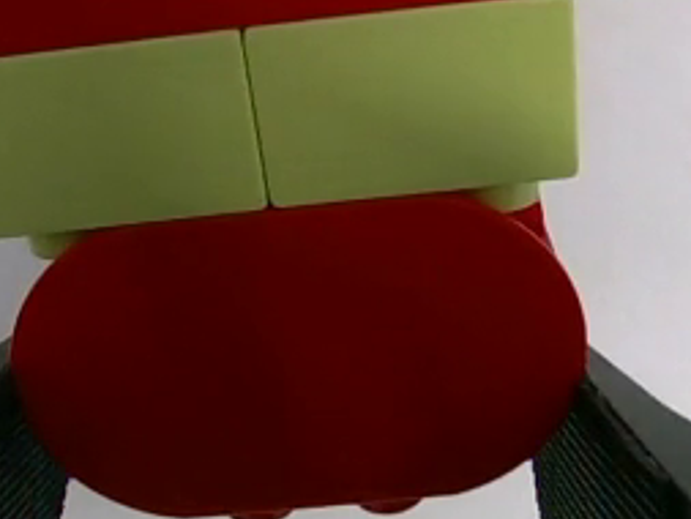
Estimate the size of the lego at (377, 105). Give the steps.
Real size ~ 3.1 cm
Endpoints: (259, 118), (574, 85)
Size in pixels = sqrt((574 - 259)**2 + (118 - 85)**2) = 317 px
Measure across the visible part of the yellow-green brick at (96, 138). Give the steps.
Real size ~ 1.8 cm
Endpoints: (85, 50), (107, 226)
Size in pixels = sqrt((107 - 85)**2 + (226 - 50)**2) = 177 px
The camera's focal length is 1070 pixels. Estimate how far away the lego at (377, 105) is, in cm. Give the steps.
Distance = focal length * real size / size in pixels = 1070 * 3.1 / 317 = 10.5 cm
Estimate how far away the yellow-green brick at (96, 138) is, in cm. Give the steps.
Distance = focal length * real size / size in pixels = 1070 * 1.8 / 177 = 10.9 cm
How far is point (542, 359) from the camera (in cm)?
11.5
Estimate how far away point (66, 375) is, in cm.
11.6
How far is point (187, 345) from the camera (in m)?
0.114
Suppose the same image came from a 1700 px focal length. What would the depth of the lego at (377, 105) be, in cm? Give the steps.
Distance = focal length * real size / size in pixels = 1700 * 3.1 / 317 = 16.6 cm
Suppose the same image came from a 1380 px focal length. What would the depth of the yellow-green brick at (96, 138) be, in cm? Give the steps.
Distance = focal length * real size / size in pixels = 1380 * 1.8 / 177 = 14.0 cm
